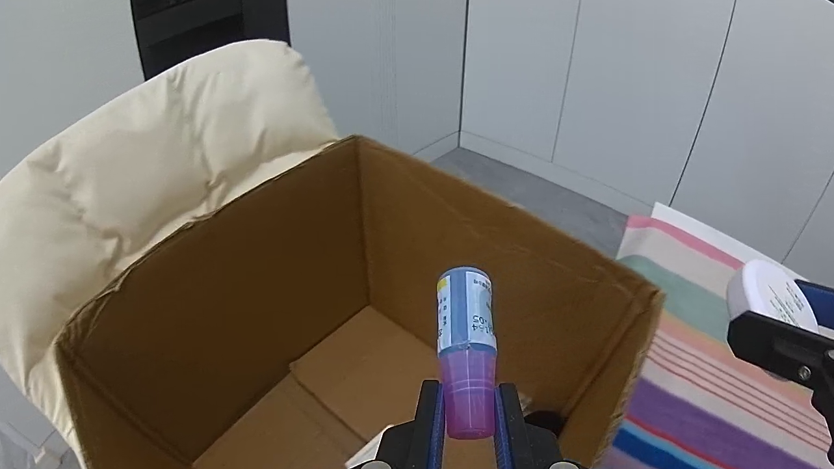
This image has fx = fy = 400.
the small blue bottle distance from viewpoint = 5 in
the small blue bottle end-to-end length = 2 in
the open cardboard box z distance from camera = 10 in
